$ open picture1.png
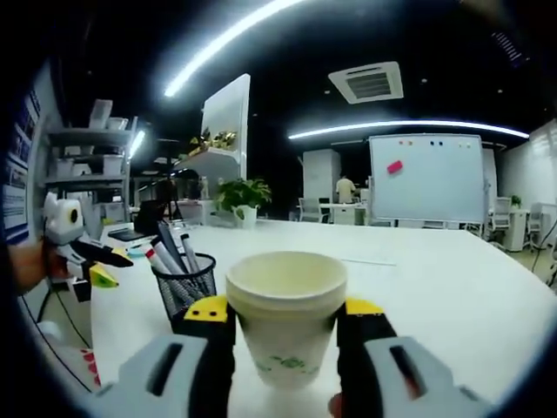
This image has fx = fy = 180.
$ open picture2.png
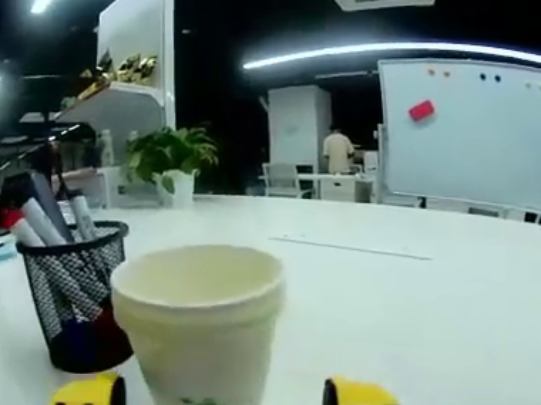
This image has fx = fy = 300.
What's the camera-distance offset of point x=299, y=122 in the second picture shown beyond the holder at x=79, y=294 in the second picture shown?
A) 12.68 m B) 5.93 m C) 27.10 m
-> B) 5.93 m
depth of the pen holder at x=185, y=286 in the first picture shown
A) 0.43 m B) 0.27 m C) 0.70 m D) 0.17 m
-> D) 0.17 m
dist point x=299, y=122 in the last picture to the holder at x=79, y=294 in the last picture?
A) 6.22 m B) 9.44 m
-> A) 6.22 m
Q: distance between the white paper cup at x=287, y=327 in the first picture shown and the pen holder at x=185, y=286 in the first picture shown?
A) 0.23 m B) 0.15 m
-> B) 0.15 m
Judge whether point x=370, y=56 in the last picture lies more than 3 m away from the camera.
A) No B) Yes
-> B) Yes
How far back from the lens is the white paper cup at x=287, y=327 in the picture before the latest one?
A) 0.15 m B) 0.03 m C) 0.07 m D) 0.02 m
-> C) 0.07 m
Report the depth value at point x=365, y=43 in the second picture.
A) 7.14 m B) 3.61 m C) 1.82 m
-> B) 3.61 m
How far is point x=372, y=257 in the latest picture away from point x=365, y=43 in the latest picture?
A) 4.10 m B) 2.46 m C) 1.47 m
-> A) 4.10 m
